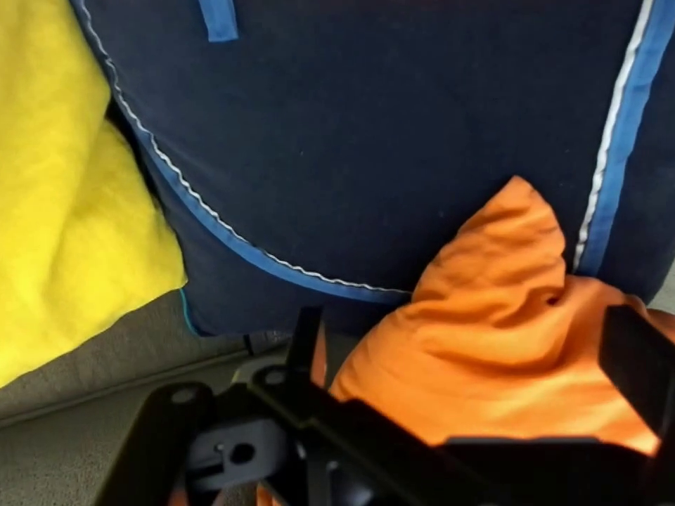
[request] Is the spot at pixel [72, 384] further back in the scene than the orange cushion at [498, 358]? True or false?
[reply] True.
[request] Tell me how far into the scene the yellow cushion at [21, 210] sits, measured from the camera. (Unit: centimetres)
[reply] Roughly 29cm.
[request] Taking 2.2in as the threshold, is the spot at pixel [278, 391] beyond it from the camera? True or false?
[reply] True.
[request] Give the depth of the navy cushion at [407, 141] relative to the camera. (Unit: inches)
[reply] Roughly 10in.
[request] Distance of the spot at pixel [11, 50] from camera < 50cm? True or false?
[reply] True.
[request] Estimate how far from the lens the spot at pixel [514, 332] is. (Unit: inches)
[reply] Roughly 11in.
